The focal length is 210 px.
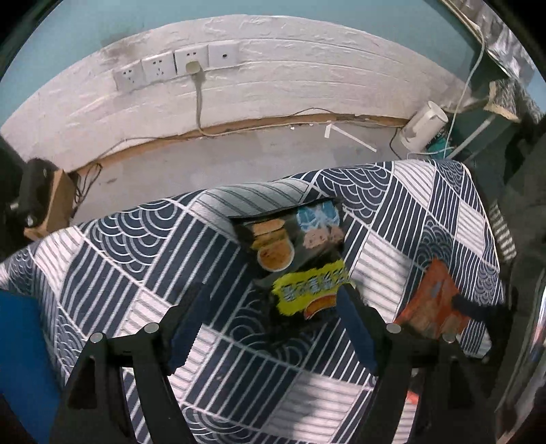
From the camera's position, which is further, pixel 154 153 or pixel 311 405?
pixel 154 153

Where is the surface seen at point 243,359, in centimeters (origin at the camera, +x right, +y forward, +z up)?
(-2.3, 14.6, -10.5)

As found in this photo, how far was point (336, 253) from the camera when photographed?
0.472 feet

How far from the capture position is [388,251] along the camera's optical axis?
0.640 ft

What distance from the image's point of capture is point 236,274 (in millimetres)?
163

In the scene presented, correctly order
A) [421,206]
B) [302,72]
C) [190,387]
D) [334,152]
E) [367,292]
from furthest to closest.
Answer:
1. [334,152]
2. [302,72]
3. [421,206]
4. [367,292]
5. [190,387]

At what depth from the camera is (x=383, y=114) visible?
762 mm

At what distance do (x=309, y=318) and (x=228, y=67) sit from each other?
0.605 m

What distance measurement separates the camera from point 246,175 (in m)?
0.638

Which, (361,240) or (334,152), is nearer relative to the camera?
(361,240)

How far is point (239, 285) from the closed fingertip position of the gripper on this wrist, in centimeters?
4.2

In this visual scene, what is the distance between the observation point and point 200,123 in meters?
0.604

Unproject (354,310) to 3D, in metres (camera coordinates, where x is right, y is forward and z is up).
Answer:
(0.039, 0.088, -0.038)

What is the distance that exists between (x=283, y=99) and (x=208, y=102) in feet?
0.813

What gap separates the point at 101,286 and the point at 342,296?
18.4cm

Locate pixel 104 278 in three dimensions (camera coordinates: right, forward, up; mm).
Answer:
(-141, 132, -41)

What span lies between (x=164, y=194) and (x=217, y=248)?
52.1 centimetres

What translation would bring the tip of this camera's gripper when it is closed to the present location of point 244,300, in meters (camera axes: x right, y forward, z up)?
(-0.022, 0.030, -0.021)

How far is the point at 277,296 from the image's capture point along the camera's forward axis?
0.143 m

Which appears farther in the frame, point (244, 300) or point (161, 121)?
point (161, 121)

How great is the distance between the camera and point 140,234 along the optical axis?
0.146m

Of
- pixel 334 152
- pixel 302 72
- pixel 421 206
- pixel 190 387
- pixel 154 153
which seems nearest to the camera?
pixel 190 387

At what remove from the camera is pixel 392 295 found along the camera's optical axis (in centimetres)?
18.6

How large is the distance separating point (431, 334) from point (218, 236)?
0.233 m

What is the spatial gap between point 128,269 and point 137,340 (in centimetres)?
10.2

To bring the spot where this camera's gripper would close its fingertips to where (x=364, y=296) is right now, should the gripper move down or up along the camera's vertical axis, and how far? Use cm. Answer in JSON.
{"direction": "down", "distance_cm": 2.9}

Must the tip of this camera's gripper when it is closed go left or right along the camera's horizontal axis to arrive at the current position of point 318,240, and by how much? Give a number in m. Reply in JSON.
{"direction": "right", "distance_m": 0.033}
